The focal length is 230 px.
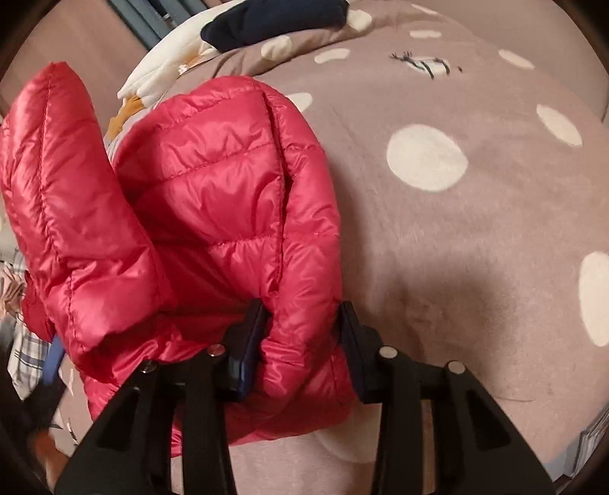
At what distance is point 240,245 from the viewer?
0.123m

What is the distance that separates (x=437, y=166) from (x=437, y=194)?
0.027 metres

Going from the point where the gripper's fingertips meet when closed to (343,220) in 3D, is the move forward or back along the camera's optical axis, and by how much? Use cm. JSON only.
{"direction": "forward", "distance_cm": 3.0}

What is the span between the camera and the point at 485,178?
5.07 inches

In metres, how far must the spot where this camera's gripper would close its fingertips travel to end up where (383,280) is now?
0.049

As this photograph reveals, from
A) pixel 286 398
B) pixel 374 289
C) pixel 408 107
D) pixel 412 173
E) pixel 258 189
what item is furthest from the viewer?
pixel 408 107

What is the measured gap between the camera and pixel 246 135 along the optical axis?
11.0 centimetres

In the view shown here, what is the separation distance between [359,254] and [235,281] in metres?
0.077

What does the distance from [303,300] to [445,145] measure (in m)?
0.166

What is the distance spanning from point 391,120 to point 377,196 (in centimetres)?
9.2

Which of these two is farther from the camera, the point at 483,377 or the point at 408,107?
the point at 408,107

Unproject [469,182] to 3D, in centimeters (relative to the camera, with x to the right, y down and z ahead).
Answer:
(11.9, -4.8, 13.3)

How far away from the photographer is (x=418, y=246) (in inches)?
5.21

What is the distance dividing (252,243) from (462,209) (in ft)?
0.446

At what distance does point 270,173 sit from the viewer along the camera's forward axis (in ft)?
0.357

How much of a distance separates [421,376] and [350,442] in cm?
7.0

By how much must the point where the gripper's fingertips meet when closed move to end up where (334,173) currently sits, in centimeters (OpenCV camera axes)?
(2.2, -9.8, 5.2)

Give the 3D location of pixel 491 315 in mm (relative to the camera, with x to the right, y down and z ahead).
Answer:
(106, 38, 98)

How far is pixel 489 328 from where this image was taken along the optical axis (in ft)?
0.315

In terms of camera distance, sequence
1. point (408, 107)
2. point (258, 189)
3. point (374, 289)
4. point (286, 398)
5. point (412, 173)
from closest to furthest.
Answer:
point (286, 398) < point (258, 189) < point (374, 289) < point (412, 173) < point (408, 107)

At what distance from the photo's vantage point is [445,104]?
0.550 feet

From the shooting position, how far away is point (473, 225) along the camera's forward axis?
123 millimetres

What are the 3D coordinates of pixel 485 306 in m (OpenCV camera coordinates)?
(0.104, 0.033, 0.102)

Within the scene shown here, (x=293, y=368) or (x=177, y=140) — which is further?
(x=177, y=140)

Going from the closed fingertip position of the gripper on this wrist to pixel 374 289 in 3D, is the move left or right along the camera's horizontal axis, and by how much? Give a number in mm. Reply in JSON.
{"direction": "right", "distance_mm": 40}

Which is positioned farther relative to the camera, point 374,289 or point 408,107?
point 408,107

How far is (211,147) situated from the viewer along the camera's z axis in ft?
0.377
